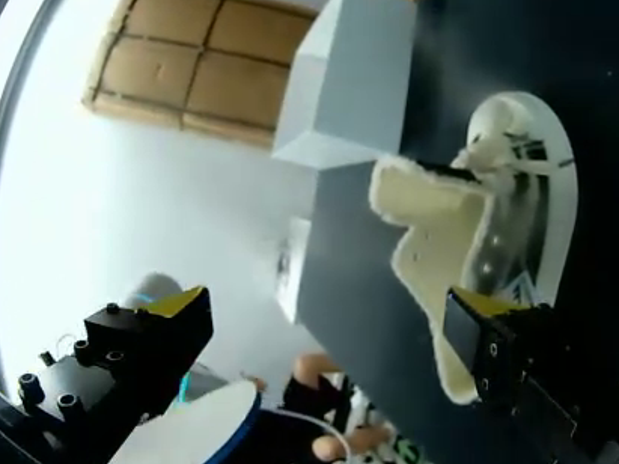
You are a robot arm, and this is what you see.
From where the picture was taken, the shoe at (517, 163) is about 17.3 centimetres away.
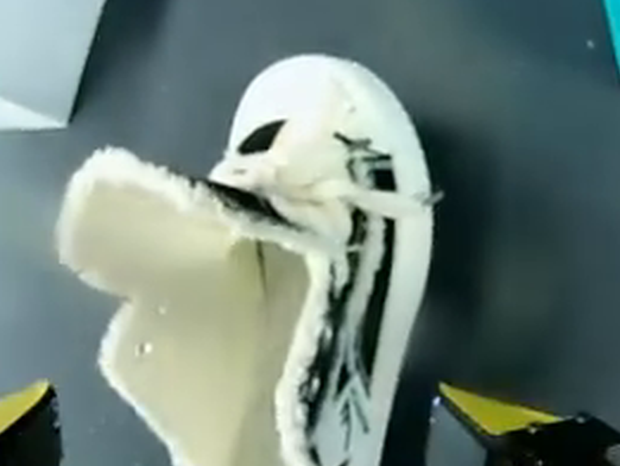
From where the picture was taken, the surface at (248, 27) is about 31.2 centimetres away.
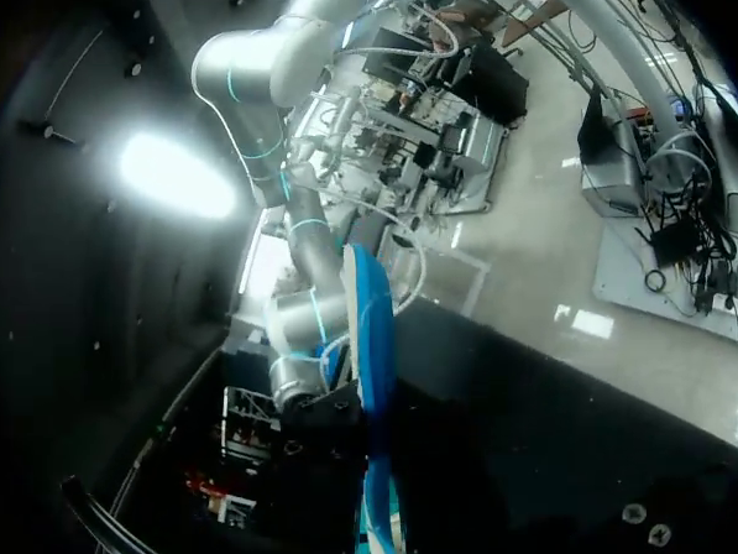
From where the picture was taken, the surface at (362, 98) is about 158.2 centimetres away.
